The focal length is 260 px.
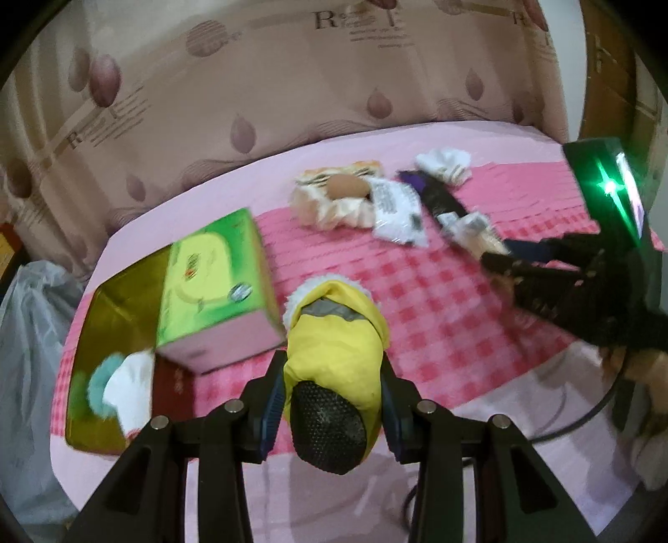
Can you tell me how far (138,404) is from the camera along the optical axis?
152 millimetres

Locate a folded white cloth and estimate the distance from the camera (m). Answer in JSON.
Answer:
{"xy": [130, 389], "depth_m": 0.162}

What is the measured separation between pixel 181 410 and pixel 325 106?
0.527 metres

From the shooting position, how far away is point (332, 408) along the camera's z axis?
0.094 m

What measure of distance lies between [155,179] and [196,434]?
1.937ft

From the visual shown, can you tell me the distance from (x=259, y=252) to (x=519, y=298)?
0.212m

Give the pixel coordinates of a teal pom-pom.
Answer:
(98, 382)

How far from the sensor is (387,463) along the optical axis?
0.138 m

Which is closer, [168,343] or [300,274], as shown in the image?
[168,343]

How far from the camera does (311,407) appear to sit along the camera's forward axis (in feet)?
0.314

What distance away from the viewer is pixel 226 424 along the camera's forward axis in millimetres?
66

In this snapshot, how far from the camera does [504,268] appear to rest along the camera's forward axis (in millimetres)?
163

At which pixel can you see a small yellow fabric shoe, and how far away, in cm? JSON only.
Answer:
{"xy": [334, 355], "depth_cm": 10.1}

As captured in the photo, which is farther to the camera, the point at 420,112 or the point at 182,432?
the point at 420,112

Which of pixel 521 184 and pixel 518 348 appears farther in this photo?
pixel 521 184

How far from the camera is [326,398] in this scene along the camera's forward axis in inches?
3.75

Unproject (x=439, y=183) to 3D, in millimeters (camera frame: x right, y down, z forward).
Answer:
(141, -131, 289)

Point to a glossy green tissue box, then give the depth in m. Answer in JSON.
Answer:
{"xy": [217, 276], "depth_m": 0.185}

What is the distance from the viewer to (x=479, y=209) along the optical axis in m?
0.266

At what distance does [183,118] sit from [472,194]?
1.735 feet

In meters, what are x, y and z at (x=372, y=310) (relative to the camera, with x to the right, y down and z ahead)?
(0.020, 0.012, 0.116)

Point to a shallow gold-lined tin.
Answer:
(105, 318)

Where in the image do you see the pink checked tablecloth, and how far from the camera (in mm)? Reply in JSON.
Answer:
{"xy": [439, 318], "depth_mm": 197}
